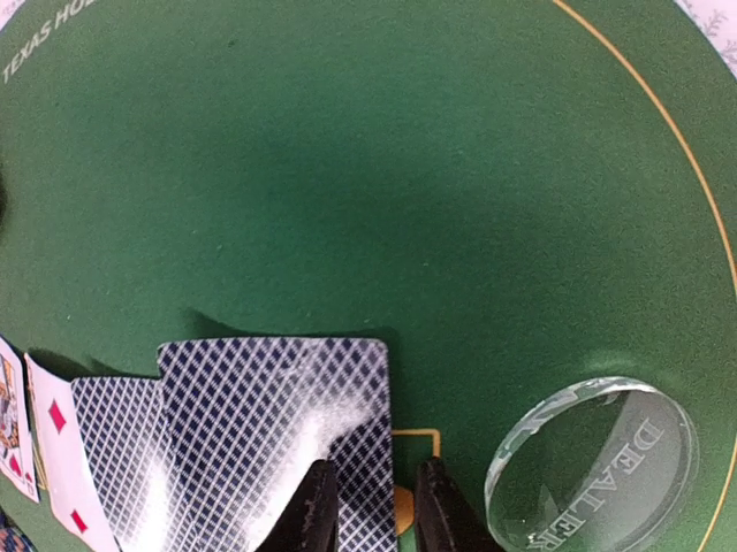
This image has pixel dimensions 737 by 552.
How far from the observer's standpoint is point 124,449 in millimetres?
100

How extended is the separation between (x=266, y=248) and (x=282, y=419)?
0.139 ft

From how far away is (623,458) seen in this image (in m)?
0.076

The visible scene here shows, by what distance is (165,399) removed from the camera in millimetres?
93

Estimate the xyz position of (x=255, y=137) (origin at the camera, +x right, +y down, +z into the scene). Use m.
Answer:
(-0.029, -0.035, 0.093)

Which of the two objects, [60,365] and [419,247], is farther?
[60,365]

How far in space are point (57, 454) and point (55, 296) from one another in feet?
0.218

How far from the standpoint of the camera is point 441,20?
0.273ft

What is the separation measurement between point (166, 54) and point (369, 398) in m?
0.116

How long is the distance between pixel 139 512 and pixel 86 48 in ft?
0.554

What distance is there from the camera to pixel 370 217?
89 mm

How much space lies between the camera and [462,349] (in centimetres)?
8.7

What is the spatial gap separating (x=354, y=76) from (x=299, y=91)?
0.56 inches

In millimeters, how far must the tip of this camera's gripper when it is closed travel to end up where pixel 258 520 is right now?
38

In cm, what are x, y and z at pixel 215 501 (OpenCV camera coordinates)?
(-4.5, 6.7, 9.6)

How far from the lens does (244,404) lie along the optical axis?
0.093 meters

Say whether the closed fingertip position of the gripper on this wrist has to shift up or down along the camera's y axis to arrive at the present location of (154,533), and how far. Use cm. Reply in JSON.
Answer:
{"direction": "down", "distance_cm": 3.6}

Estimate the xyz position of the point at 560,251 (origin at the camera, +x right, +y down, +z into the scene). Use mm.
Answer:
(43, -5, 82)

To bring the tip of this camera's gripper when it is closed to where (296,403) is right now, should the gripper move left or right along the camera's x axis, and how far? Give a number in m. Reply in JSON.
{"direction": "left", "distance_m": 0.019}

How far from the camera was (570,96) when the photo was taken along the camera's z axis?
79 millimetres

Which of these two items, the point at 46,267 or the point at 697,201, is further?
the point at 46,267

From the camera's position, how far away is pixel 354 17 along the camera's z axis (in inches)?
3.42

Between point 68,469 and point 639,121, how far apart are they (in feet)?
0.728

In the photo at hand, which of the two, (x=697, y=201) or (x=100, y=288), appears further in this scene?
(x=100, y=288)

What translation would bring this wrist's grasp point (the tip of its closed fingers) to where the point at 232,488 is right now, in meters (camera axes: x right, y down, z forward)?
(-0.040, 0.008, 0.001)
